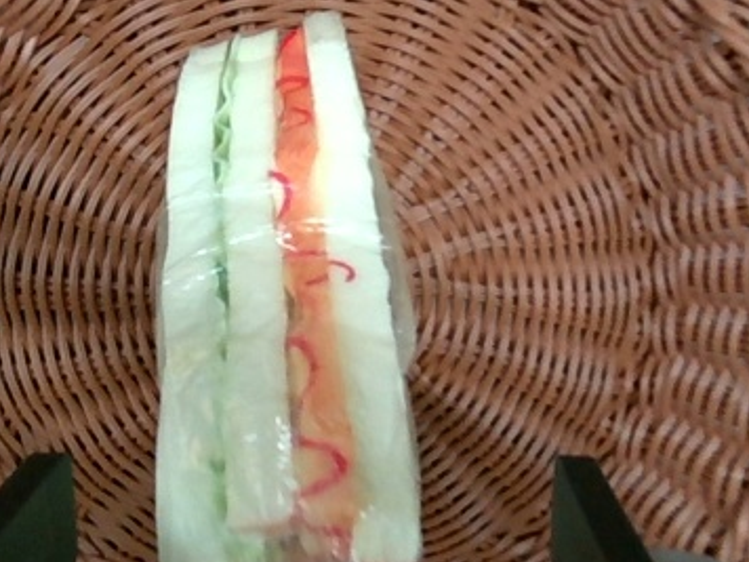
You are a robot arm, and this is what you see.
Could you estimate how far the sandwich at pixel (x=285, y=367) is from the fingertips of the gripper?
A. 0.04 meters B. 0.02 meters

B.

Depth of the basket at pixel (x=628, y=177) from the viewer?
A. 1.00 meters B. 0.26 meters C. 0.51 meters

B.

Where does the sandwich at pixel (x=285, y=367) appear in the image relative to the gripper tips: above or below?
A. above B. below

A.

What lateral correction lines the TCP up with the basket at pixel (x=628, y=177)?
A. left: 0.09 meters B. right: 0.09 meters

B.

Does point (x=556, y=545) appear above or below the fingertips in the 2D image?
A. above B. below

B.

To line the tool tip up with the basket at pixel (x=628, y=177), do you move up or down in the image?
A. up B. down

A.

